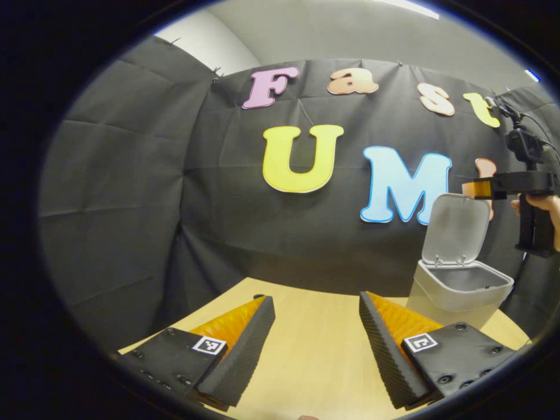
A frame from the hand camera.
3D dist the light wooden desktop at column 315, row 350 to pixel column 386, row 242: 0.537 m
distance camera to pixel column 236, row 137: 0.867 m
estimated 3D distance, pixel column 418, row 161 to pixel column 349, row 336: 0.824 m
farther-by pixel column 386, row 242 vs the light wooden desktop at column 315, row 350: 0.270 m
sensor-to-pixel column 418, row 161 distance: 0.610 m
